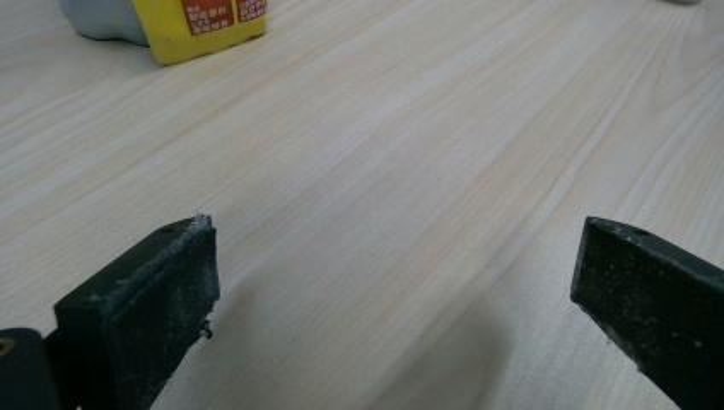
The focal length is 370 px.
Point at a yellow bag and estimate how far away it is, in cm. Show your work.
Location: (192, 28)
Opposite edges: (145, 32), (263, 32)
Apparent span = 263 - 145 = 118 px
Actual span: about 4.5 cm
Distance from the camera = focal length * actual span / apparent span = 370 * 4.5 / 118 = 14.1 cm
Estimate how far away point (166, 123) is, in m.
0.131
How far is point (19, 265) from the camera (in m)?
0.103
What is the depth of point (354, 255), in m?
0.116
